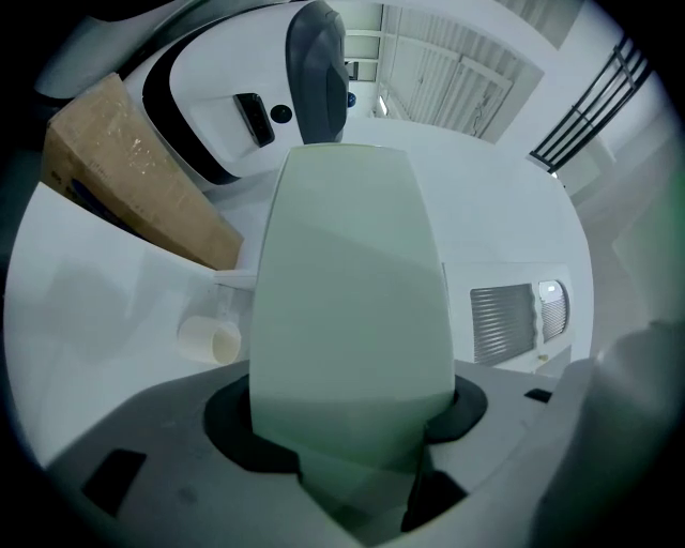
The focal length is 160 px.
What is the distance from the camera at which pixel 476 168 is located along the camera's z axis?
2.289 feet

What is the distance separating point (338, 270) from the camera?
0.079 m

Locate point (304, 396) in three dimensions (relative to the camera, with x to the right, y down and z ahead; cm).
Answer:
(-1.8, 5.5, 6.0)

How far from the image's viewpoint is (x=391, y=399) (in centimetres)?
6.1

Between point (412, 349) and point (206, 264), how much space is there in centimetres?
51.7

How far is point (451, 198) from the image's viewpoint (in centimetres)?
62.4

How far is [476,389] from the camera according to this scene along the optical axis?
0.052 m

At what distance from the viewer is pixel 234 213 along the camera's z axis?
2.043 feet

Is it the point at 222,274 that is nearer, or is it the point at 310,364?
the point at 310,364

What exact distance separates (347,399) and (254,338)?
0.051 m

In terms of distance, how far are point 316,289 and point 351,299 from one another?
0.68 inches

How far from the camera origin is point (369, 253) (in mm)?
82

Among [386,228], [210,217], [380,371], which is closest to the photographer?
[380,371]

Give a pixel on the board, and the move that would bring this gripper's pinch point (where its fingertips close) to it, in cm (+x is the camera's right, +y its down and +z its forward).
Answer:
(348,311), offset (-0.7, -3.6, -3.7)

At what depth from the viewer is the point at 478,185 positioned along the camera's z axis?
65.8 cm

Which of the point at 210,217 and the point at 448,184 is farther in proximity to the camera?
the point at 448,184

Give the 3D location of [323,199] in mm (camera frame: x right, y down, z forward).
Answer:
(-13, -44, 91)

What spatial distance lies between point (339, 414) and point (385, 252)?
0.266 ft
